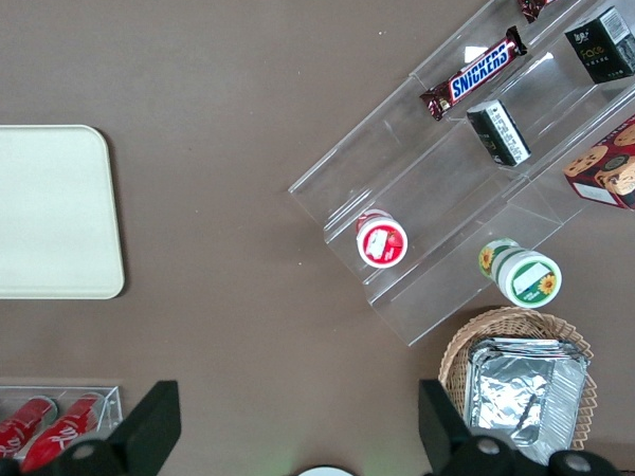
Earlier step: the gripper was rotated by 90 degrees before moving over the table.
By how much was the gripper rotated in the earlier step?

The gripper was rotated by 90 degrees.

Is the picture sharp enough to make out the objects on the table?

Yes, the picture is clear and the objects are easy to make out.

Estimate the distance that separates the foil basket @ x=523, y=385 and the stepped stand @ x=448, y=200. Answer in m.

0.274

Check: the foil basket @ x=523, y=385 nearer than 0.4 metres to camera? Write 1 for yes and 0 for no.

0

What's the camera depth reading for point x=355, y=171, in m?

0.580

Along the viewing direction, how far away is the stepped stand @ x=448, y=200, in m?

0.587

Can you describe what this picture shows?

It shows a brown surface seen from above with a clear stepped stand holding snacks and small containers, a wicker basket with a foil-wrapped item, a pale tray, red bottles in a clear holder, and dark gripper parts at the bottom.

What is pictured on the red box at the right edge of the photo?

Chocolate chip cookies

